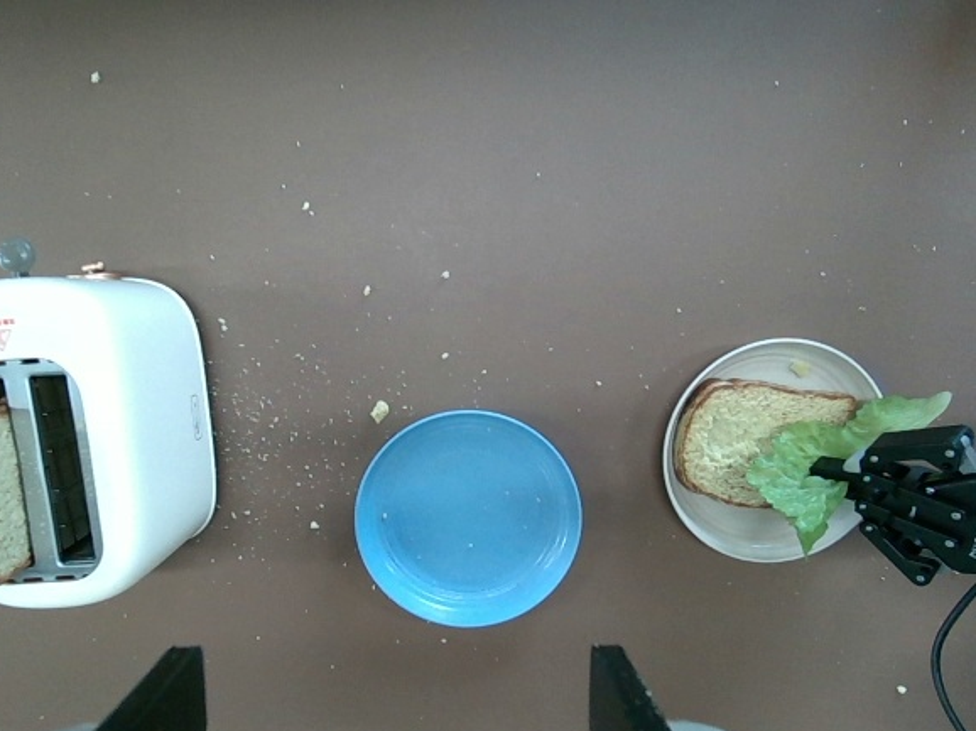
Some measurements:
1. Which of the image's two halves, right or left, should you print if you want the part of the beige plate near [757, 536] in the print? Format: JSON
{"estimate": "right"}
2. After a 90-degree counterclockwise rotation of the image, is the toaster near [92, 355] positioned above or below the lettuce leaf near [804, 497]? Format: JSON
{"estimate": "below"}
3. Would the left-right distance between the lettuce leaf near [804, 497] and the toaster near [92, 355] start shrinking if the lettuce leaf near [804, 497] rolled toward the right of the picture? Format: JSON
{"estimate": "no"}
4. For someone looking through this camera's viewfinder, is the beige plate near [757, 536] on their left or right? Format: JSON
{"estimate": "right"}
